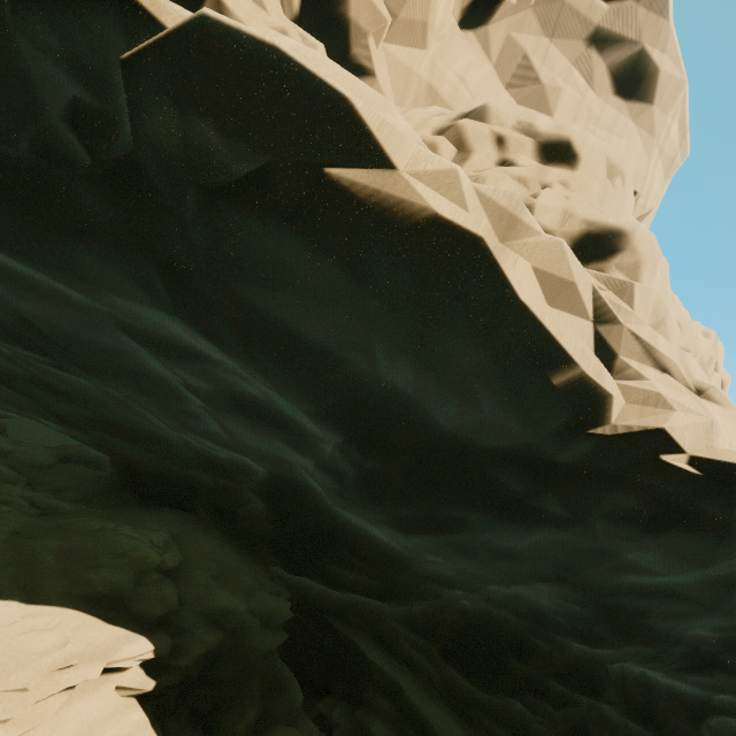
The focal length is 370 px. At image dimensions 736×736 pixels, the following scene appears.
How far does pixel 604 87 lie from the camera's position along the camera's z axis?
677 inches

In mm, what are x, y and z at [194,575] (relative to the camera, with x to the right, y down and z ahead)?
(-3421, 4103, 7273)

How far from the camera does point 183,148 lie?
2838 mm

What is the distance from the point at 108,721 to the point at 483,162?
9.75m

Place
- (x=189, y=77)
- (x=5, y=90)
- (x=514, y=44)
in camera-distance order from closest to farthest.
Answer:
(x=189, y=77)
(x=5, y=90)
(x=514, y=44)

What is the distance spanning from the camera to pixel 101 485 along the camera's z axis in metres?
10.6

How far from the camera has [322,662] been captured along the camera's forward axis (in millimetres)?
12469

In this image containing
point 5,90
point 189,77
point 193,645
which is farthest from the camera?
point 193,645

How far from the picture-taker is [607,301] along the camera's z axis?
15.6 ft

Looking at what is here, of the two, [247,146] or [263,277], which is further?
[263,277]

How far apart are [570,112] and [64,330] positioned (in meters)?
20.4

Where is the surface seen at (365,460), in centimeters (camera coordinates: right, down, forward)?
(-4, 143, 570)

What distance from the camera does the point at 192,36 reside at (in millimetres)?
2377

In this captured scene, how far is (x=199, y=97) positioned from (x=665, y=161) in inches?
968

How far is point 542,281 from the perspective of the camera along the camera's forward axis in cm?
409

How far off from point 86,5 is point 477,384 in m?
4.69

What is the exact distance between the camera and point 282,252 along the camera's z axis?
129 inches

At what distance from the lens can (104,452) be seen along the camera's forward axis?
33.3 feet

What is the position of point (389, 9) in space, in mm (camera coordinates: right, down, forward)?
(695, -11696, 12016)

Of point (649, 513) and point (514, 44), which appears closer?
point (649, 513)

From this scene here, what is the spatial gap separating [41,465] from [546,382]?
45.0ft

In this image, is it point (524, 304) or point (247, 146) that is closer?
point (247, 146)

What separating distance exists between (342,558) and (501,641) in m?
4.86
